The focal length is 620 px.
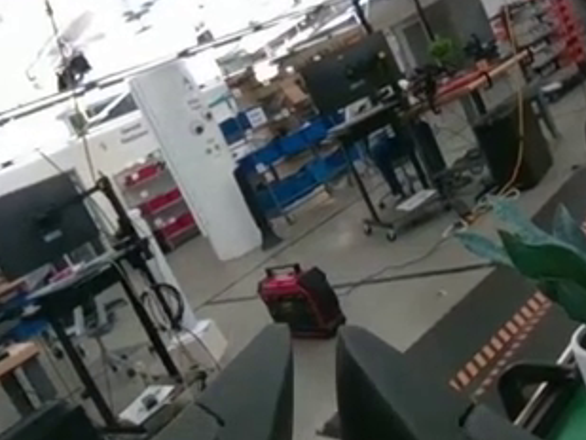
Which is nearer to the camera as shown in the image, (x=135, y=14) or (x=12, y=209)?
(x=12, y=209)

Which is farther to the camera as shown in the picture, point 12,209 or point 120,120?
point 120,120

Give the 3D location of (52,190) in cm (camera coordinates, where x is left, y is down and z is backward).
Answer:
(132.9, -16.1, -331.8)

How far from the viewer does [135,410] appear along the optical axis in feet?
10.371

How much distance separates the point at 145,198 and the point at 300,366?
2.789 m

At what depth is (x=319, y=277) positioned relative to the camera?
3522 mm

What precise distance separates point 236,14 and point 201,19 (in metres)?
0.310

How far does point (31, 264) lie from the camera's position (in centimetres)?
316.5

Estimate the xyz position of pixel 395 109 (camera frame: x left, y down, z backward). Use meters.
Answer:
(-0.772, -0.842, -4.771)

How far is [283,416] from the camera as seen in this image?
0.075 m

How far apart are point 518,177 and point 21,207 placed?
10.660ft

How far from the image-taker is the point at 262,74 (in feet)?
18.597

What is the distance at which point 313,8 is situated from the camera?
5568 mm

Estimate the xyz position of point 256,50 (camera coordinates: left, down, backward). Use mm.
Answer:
(336, -1535, -5620)

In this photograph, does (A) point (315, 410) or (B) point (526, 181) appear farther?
(B) point (526, 181)

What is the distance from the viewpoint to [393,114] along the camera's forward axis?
4.782 metres

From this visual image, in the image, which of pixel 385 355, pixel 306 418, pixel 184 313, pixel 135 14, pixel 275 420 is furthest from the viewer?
pixel 135 14

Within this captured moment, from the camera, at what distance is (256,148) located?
18.489ft

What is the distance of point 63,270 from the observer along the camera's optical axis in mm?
3364

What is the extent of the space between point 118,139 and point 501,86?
3230 mm

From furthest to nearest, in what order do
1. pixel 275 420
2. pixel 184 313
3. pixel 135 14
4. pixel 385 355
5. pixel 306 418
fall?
pixel 135 14 → pixel 184 313 → pixel 306 418 → pixel 385 355 → pixel 275 420

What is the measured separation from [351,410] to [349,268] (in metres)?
4.587

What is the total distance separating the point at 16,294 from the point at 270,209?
2856 millimetres
